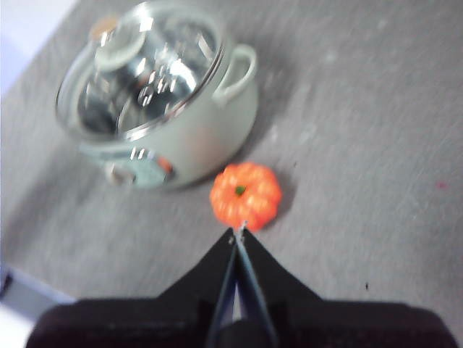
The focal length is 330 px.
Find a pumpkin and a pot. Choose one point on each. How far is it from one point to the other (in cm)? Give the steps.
Pumpkin: at (246, 196), depth: about 36.0 cm
Pot: at (196, 141), depth: about 37.6 cm
Difference in the image plane: about 8.5 cm
Depth difference = 37.6 - 36.0 = 1.6 cm
Distance = sqrt(difference in the image plane^2 + depth difference^2) = sqrt(8.5^2 + 1.6^2) = 8.6 cm
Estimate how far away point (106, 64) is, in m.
0.373
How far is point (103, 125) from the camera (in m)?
0.471
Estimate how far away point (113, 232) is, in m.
0.468
